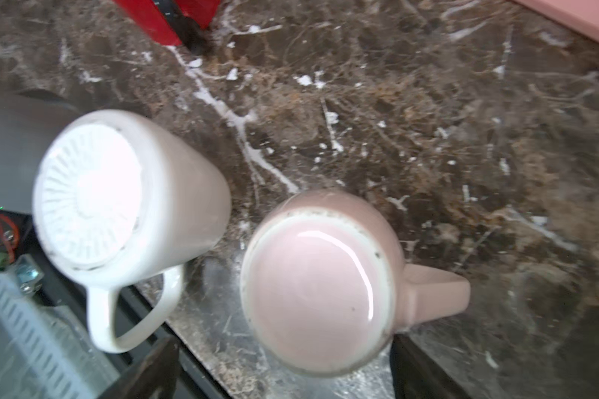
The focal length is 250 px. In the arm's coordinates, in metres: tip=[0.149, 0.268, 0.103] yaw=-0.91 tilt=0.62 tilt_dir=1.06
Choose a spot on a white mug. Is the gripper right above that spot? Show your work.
White mug: at (132, 197)
Spot straight below the gripper: (314, 292)
Gap right in the image: about -0.076 m
Gap up in the image: about 0.057 m
Image right, in the arm's axes = (cos(yaw), sin(yaw)) = (cos(-0.91), sin(-0.91)) = (0.614, -0.790)
Image up, in the arm's axes = (-sin(yaw), cos(yaw)) = (0.790, 0.614)
Move = gap right * image right + gap up * image up = -0.076 * (0.614, -0.790) + 0.057 * (0.790, 0.614) = (-0.002, 0.095) m
Goal = tip + move = (0.149, 0.268) + (-0.002, 0.095) = (0.147, 0.363) m
Length of the move = sqrt((-0.002)^2 + 0.095^2) = 0.095 m
Lined up (within 0.02 m)? 0.095 >= 0.02, so no
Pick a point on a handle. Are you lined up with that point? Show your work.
Handle: at (102, 297)
Spot straight below the gripper: (314, 292)
Gap right in the image: about -0.104 m
Gap up in the image: about 0.008 m
Image right, in the arm's axes = (cos(yaw), sin(yaw)) = (cos(-0.91), sin(-0.91)) = (0.614, -0.790)
Image up, in the arm's axes = (-sin(yaw), cos(yaw)) = (0.790, 0.614)
Move = gap right * image right + gap up * image up = -0.104 * (0.614, -0.790) + 0.008 * (0.790, 0.614) = (-0.058, 0.087) m
Goal = tip + move = (0.149, 0.268) + (-0.058, 0.087) = (0.091, 0.355) m
Length of the move = sqrt((-0.058)^2 + 0.087^2) = 0.105 m
Lined up (within 0.02 m)? 0.105 >= 0.02, so no
